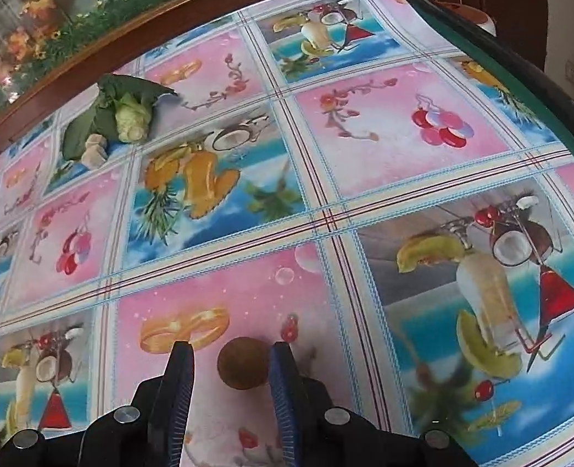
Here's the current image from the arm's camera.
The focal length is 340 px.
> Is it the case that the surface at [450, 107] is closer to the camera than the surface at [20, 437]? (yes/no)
No
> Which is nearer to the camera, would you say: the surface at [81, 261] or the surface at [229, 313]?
The surface at [229, 313]
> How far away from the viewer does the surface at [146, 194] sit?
Approximately 244 mm
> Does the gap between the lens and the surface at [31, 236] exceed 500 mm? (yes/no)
No
